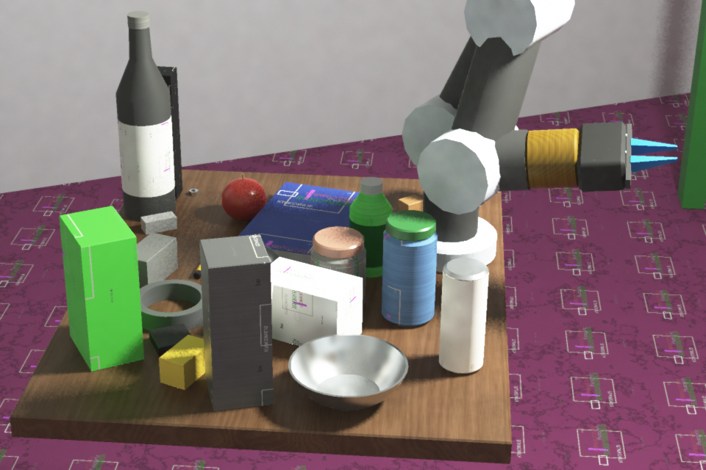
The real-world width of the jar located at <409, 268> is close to seven centimetres.
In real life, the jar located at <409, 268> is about fifteen centimetres long.
